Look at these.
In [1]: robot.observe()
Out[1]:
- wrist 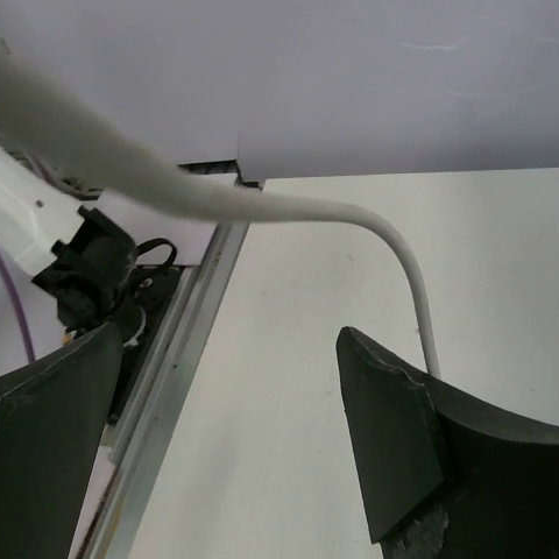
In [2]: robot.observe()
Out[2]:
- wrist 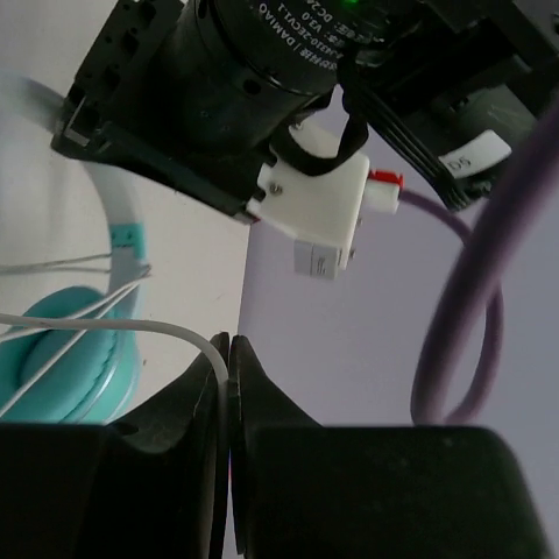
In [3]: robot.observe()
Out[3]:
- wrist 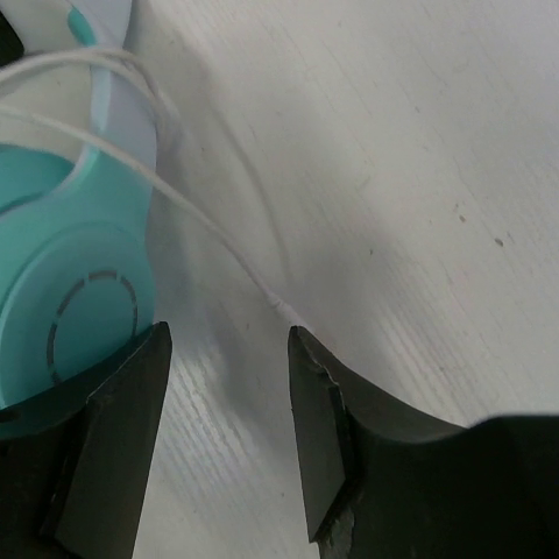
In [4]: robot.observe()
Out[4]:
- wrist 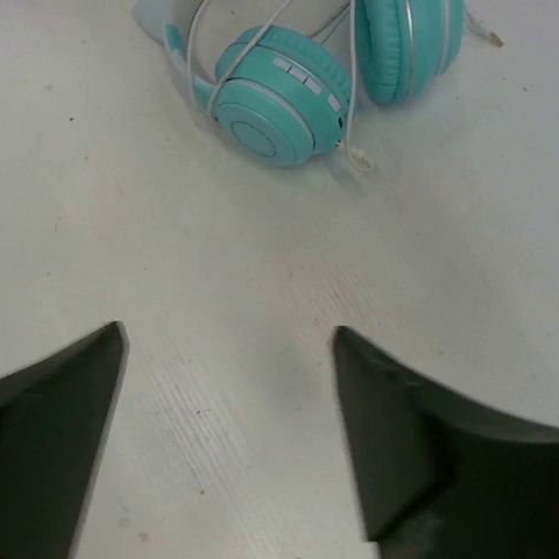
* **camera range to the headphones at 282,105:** 25cm
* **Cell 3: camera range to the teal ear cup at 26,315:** 10cm
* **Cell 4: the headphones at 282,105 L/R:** Right
